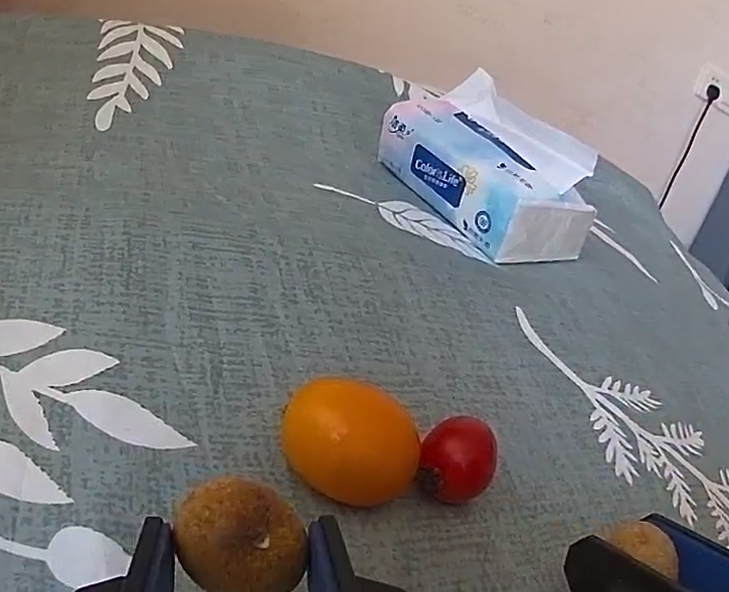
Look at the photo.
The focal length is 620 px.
(1) If I'm looking through this camera, how far away is the surface at (397, 214) in centimeters?
Solution: 36.1 centimetres
(2) Now find how far the surface at (556, 249) is from the surface at (257, 145). [centimeters]
Solution: 19.8 centimetres
(3) Quick check: how far is the surface at (476, 317) from the surface at (315, 264) in centimeters?
Solution: 8.3 centimetres
(4) What's the spatial distance between the surface at (602, 497) and the surface at (503, 369) in centimeters?
Solution: 7.4 centimetres
(5) Give me the range from the camera to the surface at (602, 497). [centimeters]
Solution: 23.5 centimetres
(6) Is the surface at (476, 317) more than 20 centimetres from where the picture was taken?
Solution: yes
(7) Which has the lower depth value, the surface at (503, 369) or the surface at (257, 145)?
Solution: the surface at (503, 369)
